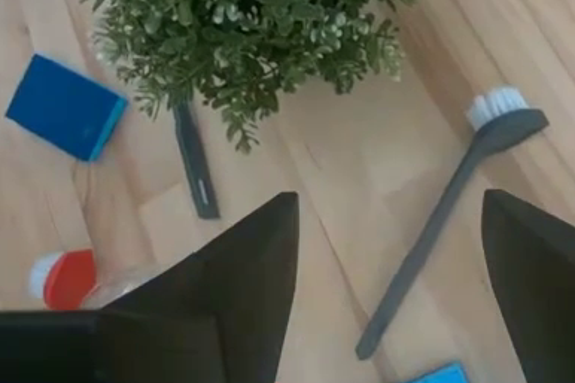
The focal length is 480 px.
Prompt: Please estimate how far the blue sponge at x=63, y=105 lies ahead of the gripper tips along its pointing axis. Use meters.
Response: ~0.298 m.

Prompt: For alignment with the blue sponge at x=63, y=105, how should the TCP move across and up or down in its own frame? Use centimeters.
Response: Left 25.7 cm and down 7.1 cm.

